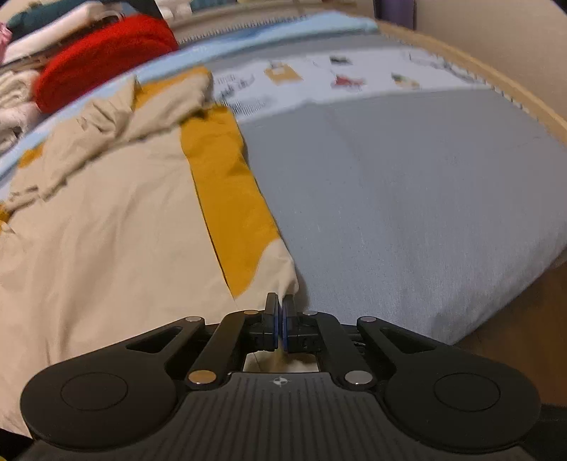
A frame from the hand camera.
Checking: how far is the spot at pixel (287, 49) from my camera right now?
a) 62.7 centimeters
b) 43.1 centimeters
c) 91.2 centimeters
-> a
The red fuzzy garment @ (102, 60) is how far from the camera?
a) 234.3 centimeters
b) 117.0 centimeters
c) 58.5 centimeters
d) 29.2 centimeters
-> c
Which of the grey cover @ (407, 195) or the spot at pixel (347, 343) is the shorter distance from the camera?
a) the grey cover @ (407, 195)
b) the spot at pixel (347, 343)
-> b
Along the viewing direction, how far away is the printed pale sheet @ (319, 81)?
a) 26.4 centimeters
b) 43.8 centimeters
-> b
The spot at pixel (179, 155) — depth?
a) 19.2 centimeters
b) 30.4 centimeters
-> b
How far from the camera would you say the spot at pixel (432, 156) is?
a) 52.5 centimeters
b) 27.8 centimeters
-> b
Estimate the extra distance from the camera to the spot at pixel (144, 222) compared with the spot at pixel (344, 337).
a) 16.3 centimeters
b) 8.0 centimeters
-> a
